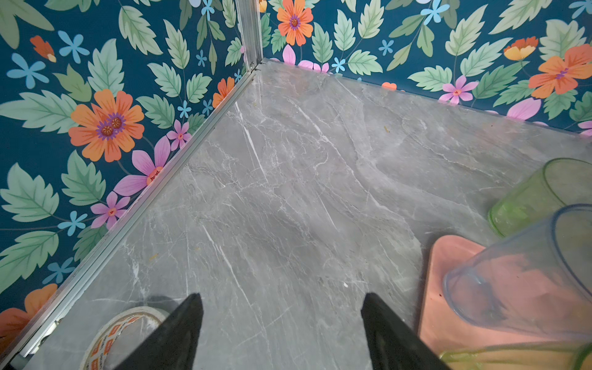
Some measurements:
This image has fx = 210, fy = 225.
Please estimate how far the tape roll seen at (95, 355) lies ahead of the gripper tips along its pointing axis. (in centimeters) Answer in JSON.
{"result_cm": 5.7}
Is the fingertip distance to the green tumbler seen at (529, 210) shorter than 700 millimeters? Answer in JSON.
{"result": true}
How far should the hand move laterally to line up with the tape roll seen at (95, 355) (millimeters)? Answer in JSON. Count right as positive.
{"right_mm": -190}
